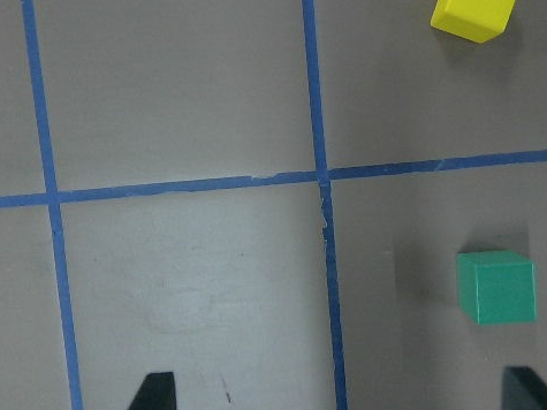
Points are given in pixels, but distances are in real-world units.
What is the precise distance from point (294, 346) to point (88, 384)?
0.193 m

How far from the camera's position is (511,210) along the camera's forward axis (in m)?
0.468

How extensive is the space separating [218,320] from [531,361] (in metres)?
0.288

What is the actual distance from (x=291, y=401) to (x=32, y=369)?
23.9 cm

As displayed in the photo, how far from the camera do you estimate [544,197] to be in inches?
18.31

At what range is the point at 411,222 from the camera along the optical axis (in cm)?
47.3

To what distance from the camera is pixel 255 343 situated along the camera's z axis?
49.2cm

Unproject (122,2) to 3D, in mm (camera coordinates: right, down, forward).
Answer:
(-130, -175, 461)

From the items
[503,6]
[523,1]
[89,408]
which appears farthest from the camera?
[89,408]

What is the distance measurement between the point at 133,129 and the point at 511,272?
1.122ft

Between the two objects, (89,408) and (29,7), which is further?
(89,408)

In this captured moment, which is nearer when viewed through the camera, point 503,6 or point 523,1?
point 503,6

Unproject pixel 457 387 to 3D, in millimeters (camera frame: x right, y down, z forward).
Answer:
(169, 168, 488)

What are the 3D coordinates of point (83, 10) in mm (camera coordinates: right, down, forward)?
(-164, -168, 463)

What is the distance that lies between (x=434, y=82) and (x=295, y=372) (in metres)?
0.290

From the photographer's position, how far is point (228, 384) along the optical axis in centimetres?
49.7

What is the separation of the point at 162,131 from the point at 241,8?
12.7 centimetres

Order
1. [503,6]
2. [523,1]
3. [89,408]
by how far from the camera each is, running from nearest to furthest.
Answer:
[503,6] → [523,1] → [89,408]

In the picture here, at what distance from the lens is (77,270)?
490mm

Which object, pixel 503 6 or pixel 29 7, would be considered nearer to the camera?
pixel 503 6

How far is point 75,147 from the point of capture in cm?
47.7

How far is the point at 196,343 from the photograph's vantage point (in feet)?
1.620

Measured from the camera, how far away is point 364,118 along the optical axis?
1.523 ft
